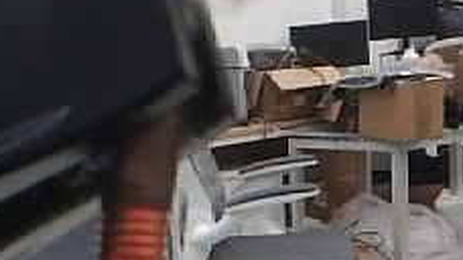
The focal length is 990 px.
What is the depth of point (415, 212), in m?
3.592
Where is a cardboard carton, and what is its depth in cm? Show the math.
Position in the image: (399, 112)
Endpoints: (360, 110), (443, 110)
Apparent span = 443 - 360 = 83 px
True span ~ 26.9 cm
Distance from the camera = focal length * true span / apparent span = 990 * 26.9 / 83 = 320.9 cm
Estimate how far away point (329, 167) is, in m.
3.612
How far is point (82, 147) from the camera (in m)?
0.117
